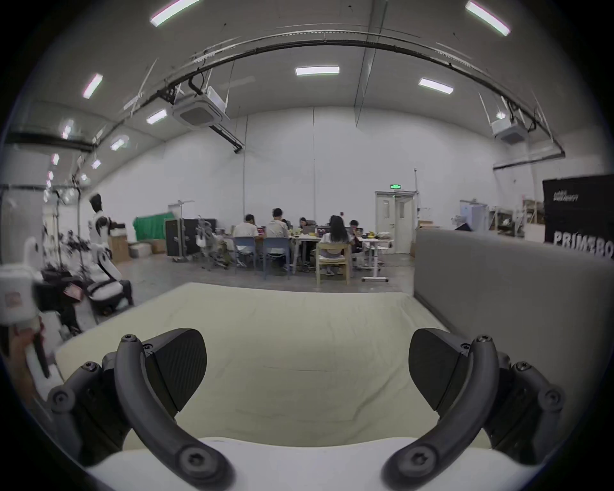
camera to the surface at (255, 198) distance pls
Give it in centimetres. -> 626.1 centimetres
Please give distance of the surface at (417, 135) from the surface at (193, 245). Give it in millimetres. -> 8859 millimetres
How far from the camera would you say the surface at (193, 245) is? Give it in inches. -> 203.1 inches
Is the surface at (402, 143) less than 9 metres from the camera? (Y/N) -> Y
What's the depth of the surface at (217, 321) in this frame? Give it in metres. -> 0.913 metres
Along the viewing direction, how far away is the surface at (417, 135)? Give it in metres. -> 5.257 metres
